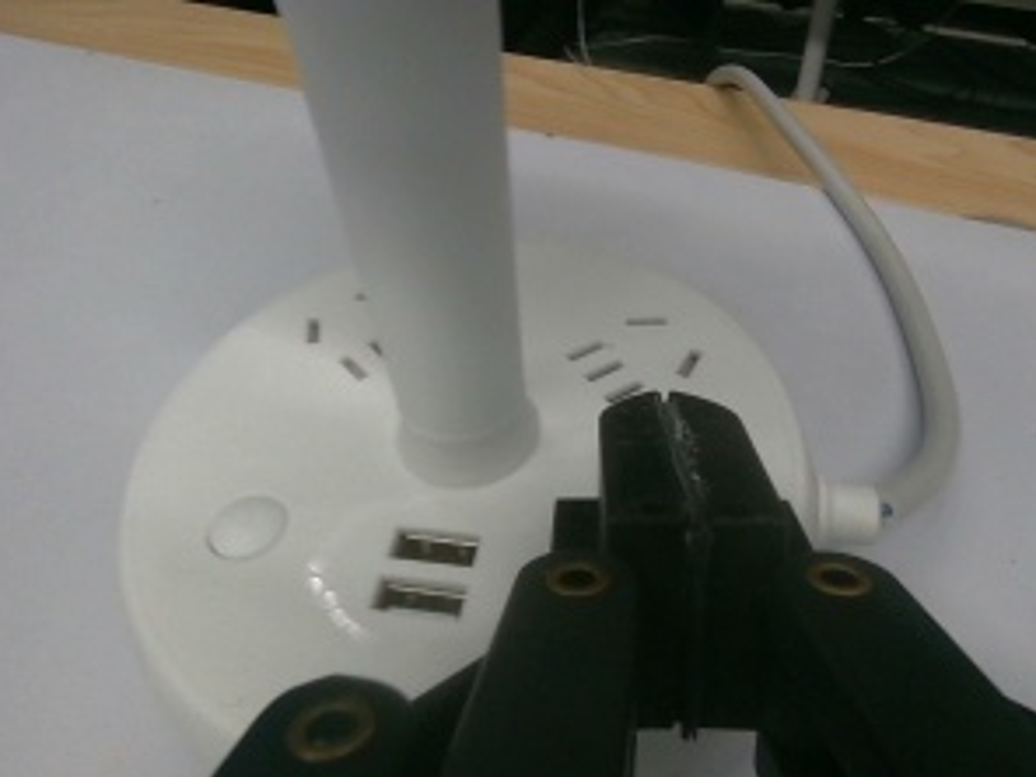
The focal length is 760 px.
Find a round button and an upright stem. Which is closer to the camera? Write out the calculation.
Round button: at (250, 523), depth ≈ 11.9 cm
Upright stem: at (418, 225), depth ≈ 8.9 cm
Comparison: 8.9 < 11.9
Answer: upright stem
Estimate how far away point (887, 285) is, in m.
0.199
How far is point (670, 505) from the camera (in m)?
0.078
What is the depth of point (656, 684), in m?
0.078
